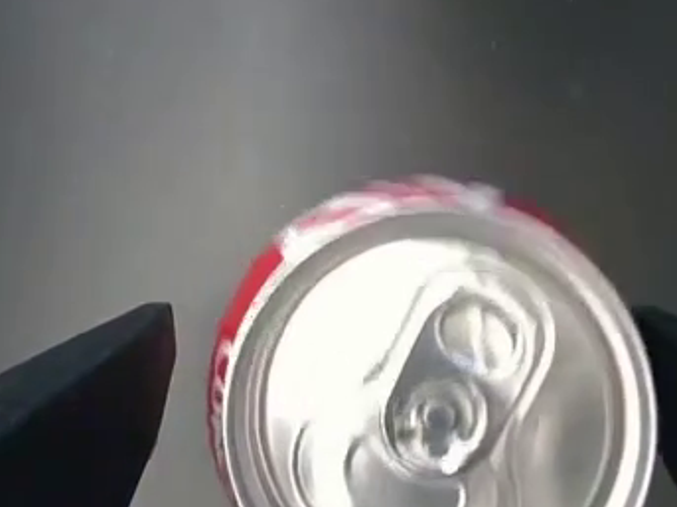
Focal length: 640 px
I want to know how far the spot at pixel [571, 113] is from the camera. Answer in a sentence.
Seen from the camera, the spot at pixel [571, 113] lies at a depth of 203 millimetres.
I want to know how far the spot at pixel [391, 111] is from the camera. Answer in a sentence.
Seen from the camera, the spot at pixel [391, 111] lies at a depth of 205 millimetres.
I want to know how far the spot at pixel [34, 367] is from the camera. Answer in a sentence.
Seen from the camera, the spot at pixel [34, 367] lies at a depth of 81 millimetres.
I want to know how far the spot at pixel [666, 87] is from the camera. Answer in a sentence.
Seen from the camera, the spot at pixel [666, 87] lies at a depth of 202 millimetres.
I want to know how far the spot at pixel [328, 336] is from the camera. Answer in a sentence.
Seen from the camera, the spot at pixel [328, 336] lies at a depth of 80 millimetres.
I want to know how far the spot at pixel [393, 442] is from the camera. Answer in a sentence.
Seen from the camera, the spot at pixel [393, 442] lies at a depth of 78 millimetres.
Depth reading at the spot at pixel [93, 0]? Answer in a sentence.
The spot at pixel [93, 0] sits 210 millimetres from the camera.
